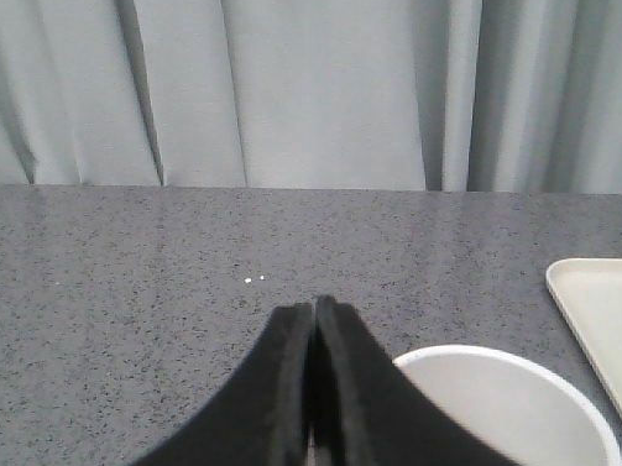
> How far does the camera sit from the mug @ [508, 423] (cm)?
27.1 centimetres.
> The point at [171, 272] closer than the point at [595, 42]? True or false?
True.
> Can you measure the mug @ [508, 423] to the point at [595, 42] (cm)?
45.6 centimetres.
> Looking at this photo, is the point at [516, 371] or the point at [56, 62] farther from where the picture was taken?
The point at [56, 62].
